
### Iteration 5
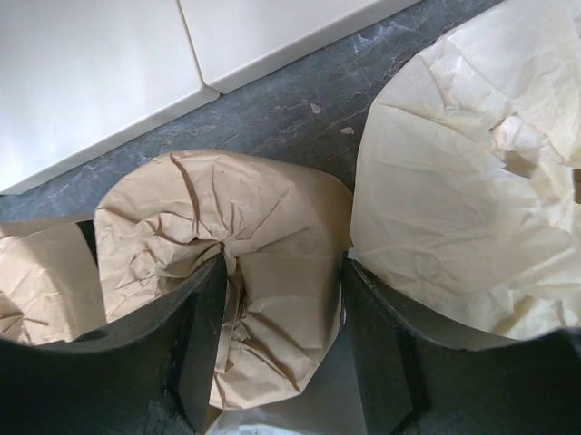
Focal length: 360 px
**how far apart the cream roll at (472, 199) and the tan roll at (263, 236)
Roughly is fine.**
Best guess: 7 cm.

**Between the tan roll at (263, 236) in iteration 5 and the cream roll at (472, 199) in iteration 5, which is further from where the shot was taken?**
I'd go with the tan roll.

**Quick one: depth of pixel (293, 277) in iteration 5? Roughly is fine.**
The depth is 13 cm.


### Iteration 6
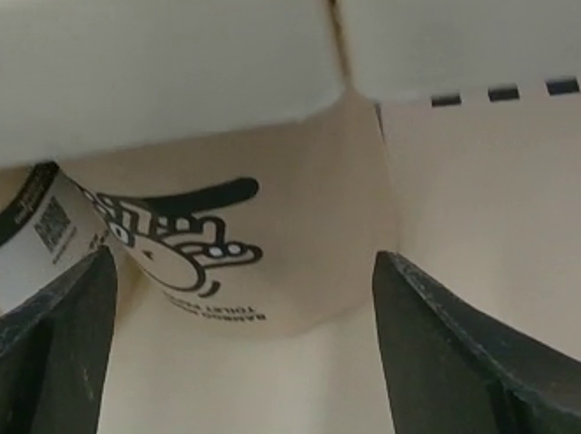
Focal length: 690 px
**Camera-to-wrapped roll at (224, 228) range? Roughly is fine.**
It's 20 cm away.


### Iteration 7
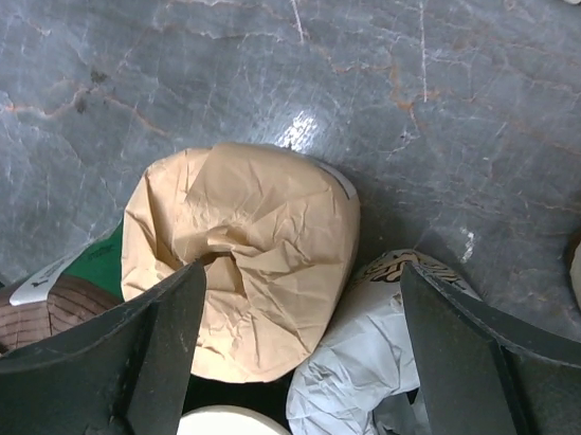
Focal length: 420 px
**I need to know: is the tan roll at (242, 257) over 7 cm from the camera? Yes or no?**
Yes

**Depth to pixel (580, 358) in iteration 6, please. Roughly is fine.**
The depth is 23 cm.

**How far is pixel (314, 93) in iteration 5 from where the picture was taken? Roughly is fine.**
It's roughly 23 cm from the lens.


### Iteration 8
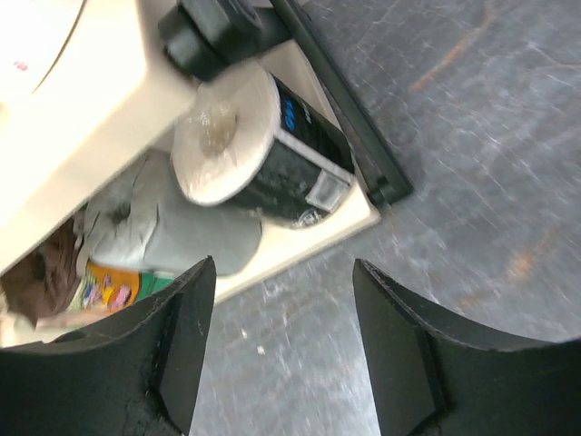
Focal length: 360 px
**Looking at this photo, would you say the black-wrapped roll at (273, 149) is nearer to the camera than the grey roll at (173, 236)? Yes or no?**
Yes

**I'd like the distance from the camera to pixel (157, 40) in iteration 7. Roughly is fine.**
Maybe 30 cm.

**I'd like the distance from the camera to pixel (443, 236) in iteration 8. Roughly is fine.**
I'd estimate 27 cm.

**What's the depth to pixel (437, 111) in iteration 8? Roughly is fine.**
It's about 29 cm away.

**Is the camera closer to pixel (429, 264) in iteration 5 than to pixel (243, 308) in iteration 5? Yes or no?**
Yes

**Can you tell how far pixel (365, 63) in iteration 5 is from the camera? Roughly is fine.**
Its depth is about 21 cm.

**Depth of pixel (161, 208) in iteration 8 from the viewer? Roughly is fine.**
I'd say 24 cm.

